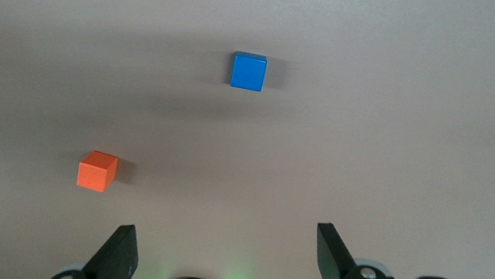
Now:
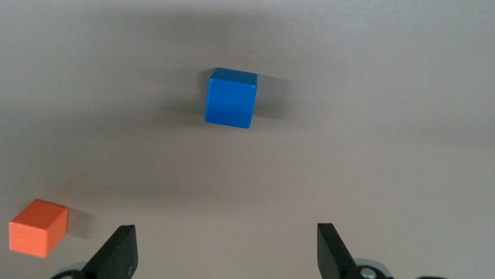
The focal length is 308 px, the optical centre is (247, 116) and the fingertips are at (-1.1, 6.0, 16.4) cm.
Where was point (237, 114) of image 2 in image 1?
[252, 81]
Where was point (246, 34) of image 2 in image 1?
[259, 28]
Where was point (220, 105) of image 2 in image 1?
[241, 75]
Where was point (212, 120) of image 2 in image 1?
[235, 85]
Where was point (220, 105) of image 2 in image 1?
[240, 75]
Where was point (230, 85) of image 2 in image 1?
[248, 60]
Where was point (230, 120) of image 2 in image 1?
[247, 85]
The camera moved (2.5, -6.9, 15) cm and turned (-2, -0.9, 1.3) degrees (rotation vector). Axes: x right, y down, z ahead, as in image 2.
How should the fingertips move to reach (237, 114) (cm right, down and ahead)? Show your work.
Match in image 1: (252, 81)
Lens distortion: small
Without the rotation = (252, 81) rotated by (2, 0.9, -1.3) degrees = (256, 70)
Parallax in y = 70 - 114 = -44 px
Pixels from centre = 70 - 116 = -46 px
Depth = (focal length * move down - pixels from centre * move ahead) / parallax = (308 * (-6.9) - (-46) * 15) / (-44) = (-2125.2 - (-690)) / (-44) = -1435.2 / (-44) = 32.6 cm
Right of the camera = (x - centre x) * depth / focal length = (237 - 247) * 32.6 / 308 = -1.1 cm
Down from the camera = (y - centre y) * depth / focal length = (114 - 116) * 32.6 / 308 = -0.2 cm
From the fingertips = (right, down, depth) - fingertips = (-1.1, -0.2, 32.6) - (-1.1, 6.0, 16.4) = (0.0, -6.2, 16.2) cm
Is that point where the fingertips would close? no
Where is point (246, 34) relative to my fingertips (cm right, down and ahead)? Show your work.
Match in image 1: (259, 28)
Lens distortion: small
Without the rotation = (259, 28) rotated by (2, 0.9, -1.3) degrees = (262, 16)
Parallax in y = 16 - 34 = -18 px
Pixels from centre = 16 - 116 = -100 px
Depth = (focal length * move down - pixels from centre * move ahead) / parallax = (308 * (-6.9) - (-100) * 15) / (-18) = (-2125.2 - (-1500)) / (-18) = -625.2 / (-18) = 34.7 cm
Right of the camera = (x - centre x) * depth / focal length = (246 - 247) * 34.7 / 308 = -0.1 cm
Down from the camera = (y - centre y) * depth / focal length = (34 - 116) * 34.7 / 308 = -9.2 cm
From the fingertips = (right, down, depth) - fingertips = (-0.1, -9.2, 34.7) - (-1.1, 6.0, 16.4) = (1.0, -15.2, 18.3) cm
Is that point where the fingertips would close? no
